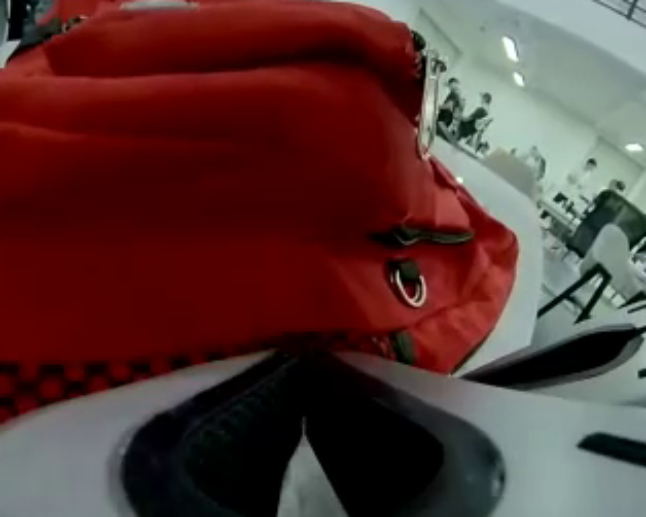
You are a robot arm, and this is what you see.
If I drew a straight line from the spot at 379,322 to the spot at 540,11, how long would it be in mm? Roughly is fine. Use a full sentence.
The actual distance between the spot at 379,322 and the spot at 540,11 is close to 4545 mm.
Tell me which of the spot at 465,353 and the spot at 38,3 is more distant from the lens. Use a full sentence.
As for the spot at 465,353 and the spot at 38,3, the farther away is the spot at 38,3.
How long would a straight line from the spot at 408,349 to the spot at 465,353 be in mm? Roughly is fine. Use a full sentence.
Taking depth into account, the spot at 408,349 and the spot at 465,353 are 51 mm apart.
I want to know how far the spot at 575,239 is from the camera. Give it in mm. Roughly is fine. Use a full sentence.
Seen from the camera, the spot at 575,239 lies at a depth of 2168 mm.
The spot at 408,349 vs the spot at 542,15: is the first one farther from the camera? (yes/no)
no
What depth would a depth sensor at the camera report for the spot at 540,11 in mm? Roughly is fine. Use a full sentence.
In camera coordinates, the spot at 540,11 has a depth of 2567 mm.
Please tell me the depth of the spot at 379,322 as seen from the camera. Give it in mm. Roughly is fine. Use a full sentence.
In camera coordinates, the spot at 379,322 has a depth of 124 mm.
